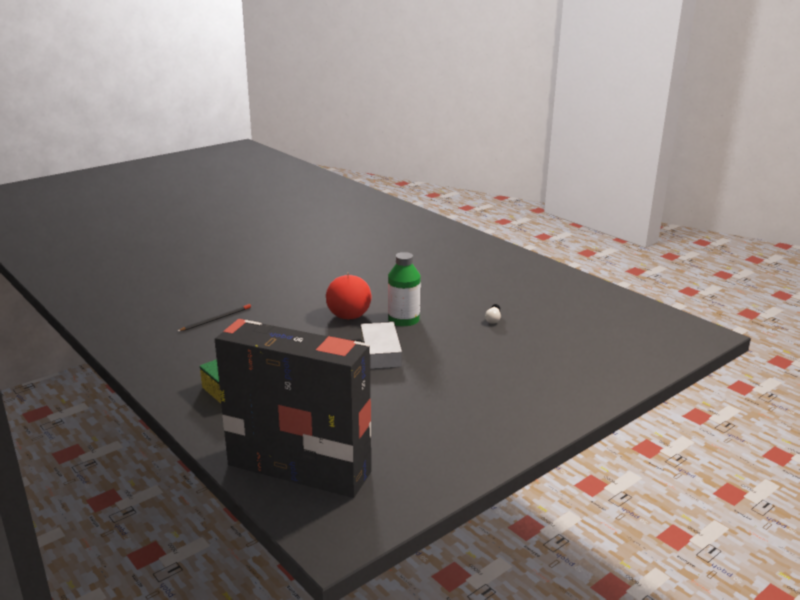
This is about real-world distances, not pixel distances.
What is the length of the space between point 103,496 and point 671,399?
61.25 inches

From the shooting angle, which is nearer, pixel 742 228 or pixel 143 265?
pixel 143 265

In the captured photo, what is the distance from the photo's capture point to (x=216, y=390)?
48.10 inches

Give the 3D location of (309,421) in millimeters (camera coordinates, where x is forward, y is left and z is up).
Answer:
(1006, 112, -150)

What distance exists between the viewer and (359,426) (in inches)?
39.67

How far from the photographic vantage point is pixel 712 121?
3379mm

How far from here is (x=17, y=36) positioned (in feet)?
6.788

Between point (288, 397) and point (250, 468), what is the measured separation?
14.2cm

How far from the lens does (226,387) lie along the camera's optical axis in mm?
1033

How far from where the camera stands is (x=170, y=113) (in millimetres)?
2404

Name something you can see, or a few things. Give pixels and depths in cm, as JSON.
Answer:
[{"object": "box", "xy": [296, 405], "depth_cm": 100.3}, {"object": "pencil", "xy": [215, 317], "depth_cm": 146.7}]

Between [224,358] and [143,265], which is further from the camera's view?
[143,265]

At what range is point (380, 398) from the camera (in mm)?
1242

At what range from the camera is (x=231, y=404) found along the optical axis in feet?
3.419

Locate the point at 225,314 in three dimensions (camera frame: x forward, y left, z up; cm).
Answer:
(148.0, 31.8, -2.6)

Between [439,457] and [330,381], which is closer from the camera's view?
[330,381]

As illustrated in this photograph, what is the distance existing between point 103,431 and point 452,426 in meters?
1.342

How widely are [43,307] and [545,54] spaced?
269.7 centimetres
